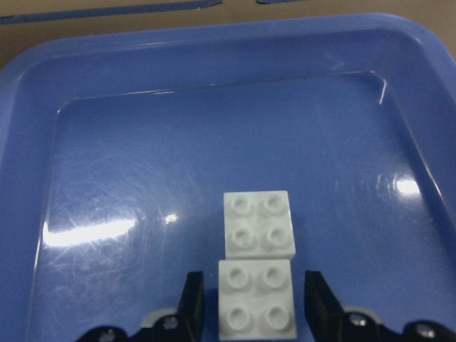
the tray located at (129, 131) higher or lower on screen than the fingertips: higher
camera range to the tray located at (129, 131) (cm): 21
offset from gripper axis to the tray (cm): left by 7, then up by 8
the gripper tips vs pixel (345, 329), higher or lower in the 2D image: higher
